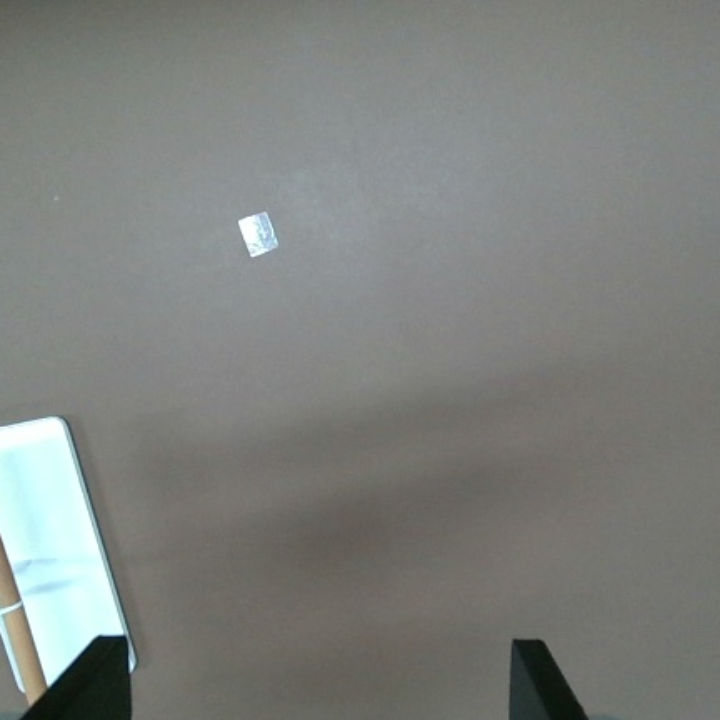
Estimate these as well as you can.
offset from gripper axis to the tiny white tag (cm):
7.5 left and 17.4 up
